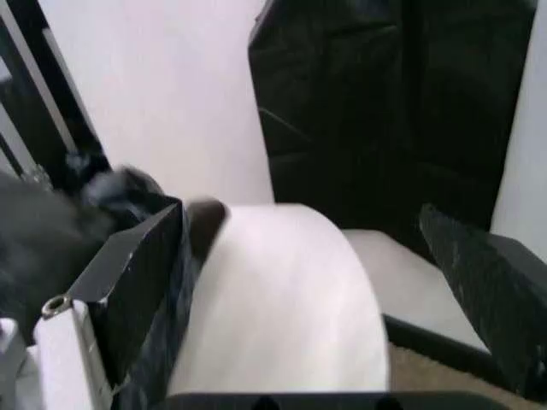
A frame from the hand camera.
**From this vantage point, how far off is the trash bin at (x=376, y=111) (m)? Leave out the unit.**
0.347

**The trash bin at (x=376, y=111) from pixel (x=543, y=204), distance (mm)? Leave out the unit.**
209

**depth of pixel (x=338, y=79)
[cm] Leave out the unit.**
35.1

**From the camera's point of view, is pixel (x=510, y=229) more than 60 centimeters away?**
nope

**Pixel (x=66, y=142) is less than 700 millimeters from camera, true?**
nope

